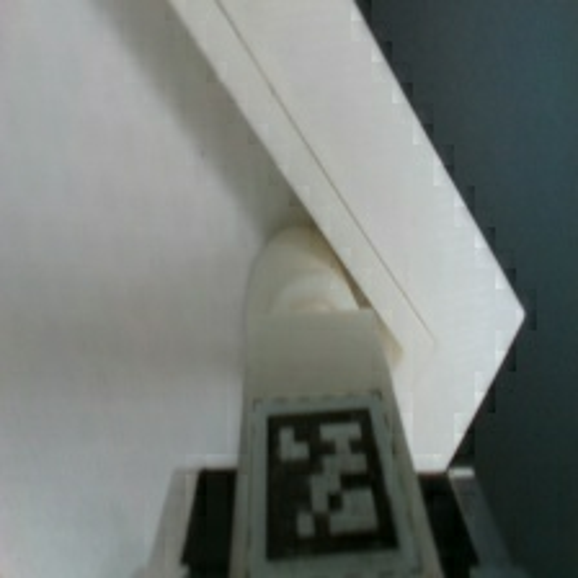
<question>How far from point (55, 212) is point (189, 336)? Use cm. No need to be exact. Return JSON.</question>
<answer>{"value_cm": 4}</answer>
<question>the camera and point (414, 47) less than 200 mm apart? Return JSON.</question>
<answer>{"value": true}</answer>
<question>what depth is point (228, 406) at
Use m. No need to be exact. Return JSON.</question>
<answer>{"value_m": 0.14}</answer>
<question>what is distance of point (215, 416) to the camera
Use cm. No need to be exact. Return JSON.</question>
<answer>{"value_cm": 14}</answer>
